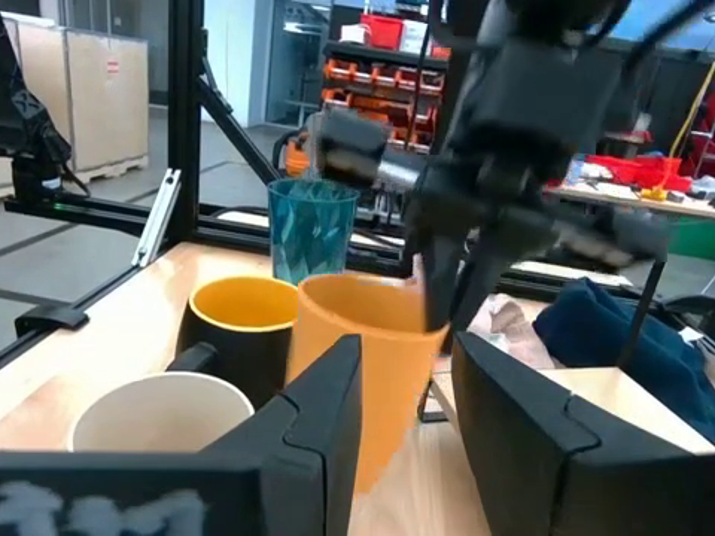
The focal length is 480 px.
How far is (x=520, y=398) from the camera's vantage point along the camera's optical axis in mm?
72

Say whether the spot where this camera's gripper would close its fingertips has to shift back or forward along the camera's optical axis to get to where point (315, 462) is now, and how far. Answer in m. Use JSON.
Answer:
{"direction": "back", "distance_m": 0.054}

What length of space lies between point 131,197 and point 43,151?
299.7 cm

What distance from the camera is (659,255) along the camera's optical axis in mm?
243

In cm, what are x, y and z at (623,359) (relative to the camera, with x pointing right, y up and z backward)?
(25.1, -8.7, -45.1)

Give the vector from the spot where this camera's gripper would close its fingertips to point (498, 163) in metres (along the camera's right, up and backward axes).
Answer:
(0.055, 0.068, -0.116)

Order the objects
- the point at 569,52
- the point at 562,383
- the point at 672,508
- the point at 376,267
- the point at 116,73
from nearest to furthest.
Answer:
1. the point at 672,508
2. the point at 569,52
3. the point at 562,383
4. the point at 376,267
5. the point at 116,73

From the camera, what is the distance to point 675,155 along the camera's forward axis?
11.481 ft

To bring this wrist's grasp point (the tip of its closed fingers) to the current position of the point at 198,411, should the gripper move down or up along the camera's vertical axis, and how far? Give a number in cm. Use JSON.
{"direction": "down", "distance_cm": 5.7}

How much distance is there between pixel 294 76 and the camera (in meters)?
5.159

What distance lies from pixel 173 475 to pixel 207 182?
3.794m

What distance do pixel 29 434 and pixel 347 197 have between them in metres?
0.325

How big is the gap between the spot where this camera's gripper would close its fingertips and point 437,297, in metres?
0.131

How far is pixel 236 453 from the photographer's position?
0.057 meters

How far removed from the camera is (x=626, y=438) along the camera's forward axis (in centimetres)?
6.0

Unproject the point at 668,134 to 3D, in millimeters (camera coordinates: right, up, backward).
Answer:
(2362, 1014, -3628)

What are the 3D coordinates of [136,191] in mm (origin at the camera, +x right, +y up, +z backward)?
(-1641, 569, -3573)

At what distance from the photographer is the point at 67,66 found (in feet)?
10.469

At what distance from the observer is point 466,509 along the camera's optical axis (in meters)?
0.333

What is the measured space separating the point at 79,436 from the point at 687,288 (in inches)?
147.94

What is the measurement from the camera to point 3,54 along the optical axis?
0.648 metres

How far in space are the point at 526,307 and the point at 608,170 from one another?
2044 mm

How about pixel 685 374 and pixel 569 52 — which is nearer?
pixel 569 52

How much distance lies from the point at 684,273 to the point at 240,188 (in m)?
3.276

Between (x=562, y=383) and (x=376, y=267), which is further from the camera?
(x=376, y=267)

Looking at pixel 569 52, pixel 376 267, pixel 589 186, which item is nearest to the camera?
pixel 569 52

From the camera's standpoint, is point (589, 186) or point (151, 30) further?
point (151, 30)
